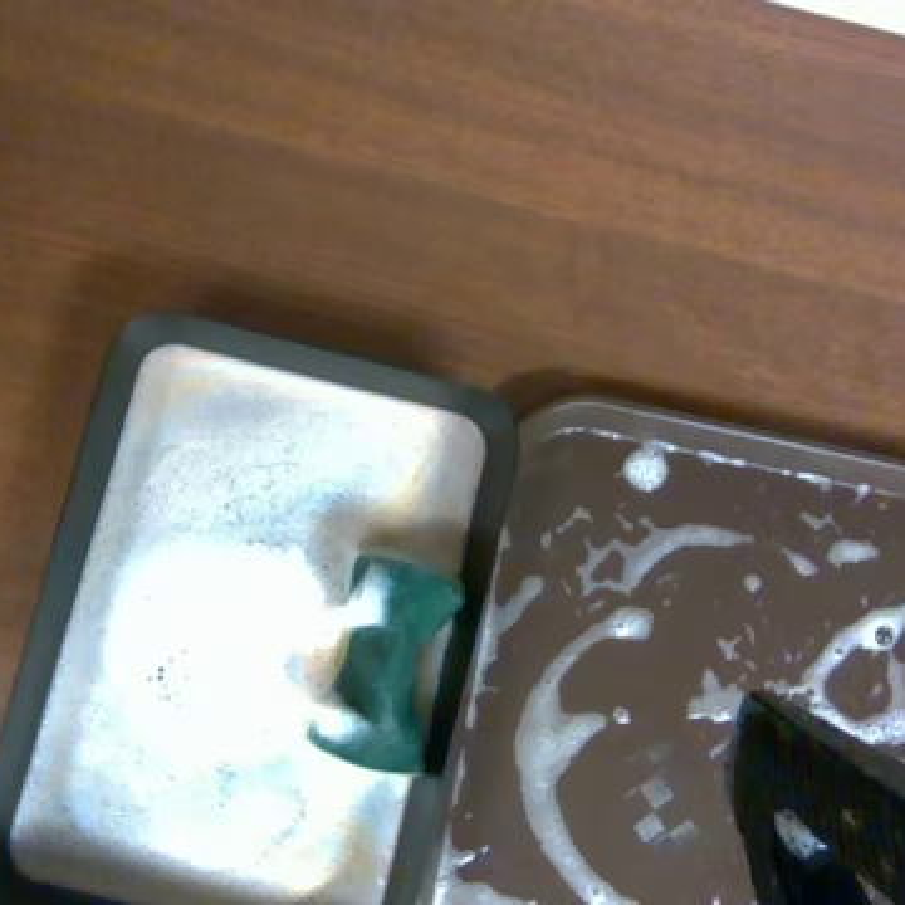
Left or right: where is the dark green sponge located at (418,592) relative to the jaws?
Right
In the approach direction, what's the distance between the fingertips and the dark green sponge? In centimeters, please. A rough figure will do.
About 22 cm
